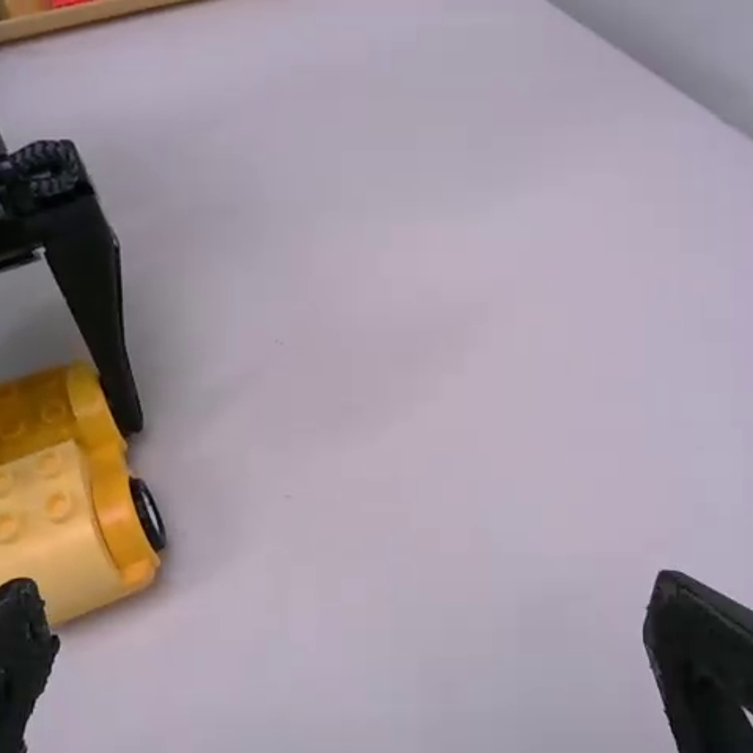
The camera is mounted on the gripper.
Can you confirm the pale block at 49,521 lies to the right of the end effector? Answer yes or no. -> No
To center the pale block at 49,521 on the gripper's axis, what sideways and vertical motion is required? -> It's 9.1 cm to the left and 4.7 cm down.
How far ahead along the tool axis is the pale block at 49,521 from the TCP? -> 8.0 cm along the approach axis.
